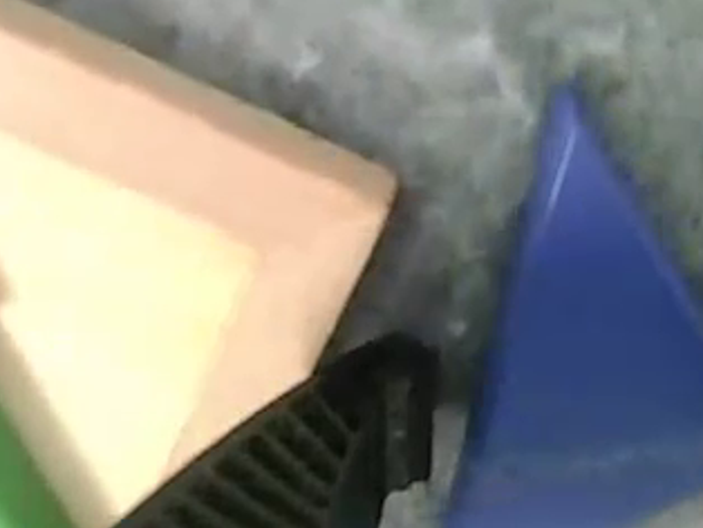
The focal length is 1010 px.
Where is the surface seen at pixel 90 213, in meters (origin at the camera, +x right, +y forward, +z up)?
(-0.029, 0.118, 0.006)

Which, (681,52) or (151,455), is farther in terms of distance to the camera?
(151,455)

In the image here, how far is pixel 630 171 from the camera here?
112 mm

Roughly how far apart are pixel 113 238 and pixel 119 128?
18 mm

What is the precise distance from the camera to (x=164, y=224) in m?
0.117

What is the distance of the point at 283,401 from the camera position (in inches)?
4.38

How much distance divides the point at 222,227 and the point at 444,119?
0.027 m

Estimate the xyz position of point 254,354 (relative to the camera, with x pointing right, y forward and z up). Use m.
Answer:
(-0.011, 0.115, -0.010)

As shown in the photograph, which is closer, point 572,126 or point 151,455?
point 572,126

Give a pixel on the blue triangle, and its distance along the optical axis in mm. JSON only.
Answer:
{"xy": [603, 334], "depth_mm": 114}

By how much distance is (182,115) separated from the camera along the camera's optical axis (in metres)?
0.104

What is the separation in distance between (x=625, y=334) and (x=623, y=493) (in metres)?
0.022

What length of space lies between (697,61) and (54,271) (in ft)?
0.250

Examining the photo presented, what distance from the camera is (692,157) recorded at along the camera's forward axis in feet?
0.364

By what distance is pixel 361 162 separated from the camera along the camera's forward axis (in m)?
0.110

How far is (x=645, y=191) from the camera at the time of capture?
113mm

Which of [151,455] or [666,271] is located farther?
[151,455]

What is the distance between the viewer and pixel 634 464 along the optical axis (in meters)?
0.121
